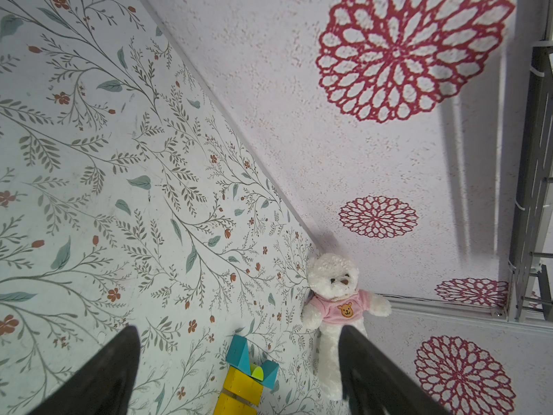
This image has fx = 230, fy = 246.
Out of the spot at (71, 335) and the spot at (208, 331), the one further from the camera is the spot at (208, 331).
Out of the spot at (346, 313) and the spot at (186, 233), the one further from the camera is the spot at (346, 313).
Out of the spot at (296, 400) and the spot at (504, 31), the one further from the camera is the spot at (296, 400).
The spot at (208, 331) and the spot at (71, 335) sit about 18.7 cm from each other.
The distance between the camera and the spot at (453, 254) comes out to 65.9 cm.
